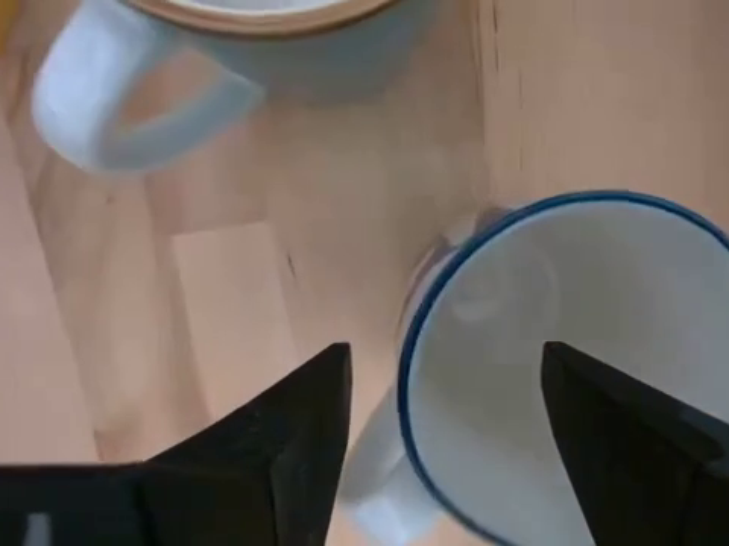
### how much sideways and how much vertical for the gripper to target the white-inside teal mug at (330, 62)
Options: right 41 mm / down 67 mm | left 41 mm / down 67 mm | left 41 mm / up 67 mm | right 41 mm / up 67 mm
left 41 mm / up 67 mm

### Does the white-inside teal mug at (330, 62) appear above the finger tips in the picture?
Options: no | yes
yes

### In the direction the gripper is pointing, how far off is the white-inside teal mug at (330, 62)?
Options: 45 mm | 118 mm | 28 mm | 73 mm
118 mm

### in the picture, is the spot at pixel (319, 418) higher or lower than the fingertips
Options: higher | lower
lower

